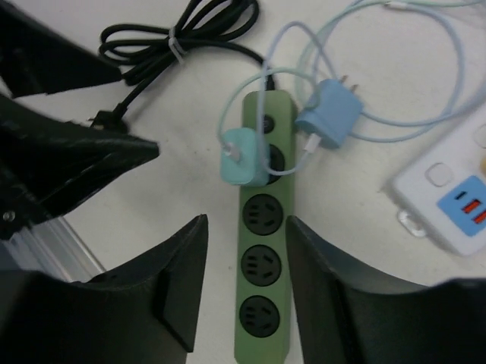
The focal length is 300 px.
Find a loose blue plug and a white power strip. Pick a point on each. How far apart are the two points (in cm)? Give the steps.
Loose blue plug: at (330, 113), depth ≈ 23.9 cm
White power strip: at (455, 204), depth ≈ 21.8 cm
Offset across the image ≈ 11.2 cm
Depth offset = 23.9 − 21.8 = 2.1 cm
Straight-line distance = √(offset across the image² + depth offset²) = √(11.2² + 2.1²) = 11.4 cm
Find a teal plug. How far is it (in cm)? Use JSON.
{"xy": [241, 158], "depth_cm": 22.0}
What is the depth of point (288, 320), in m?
0.260
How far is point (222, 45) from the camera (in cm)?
29.0
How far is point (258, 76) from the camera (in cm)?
28.7
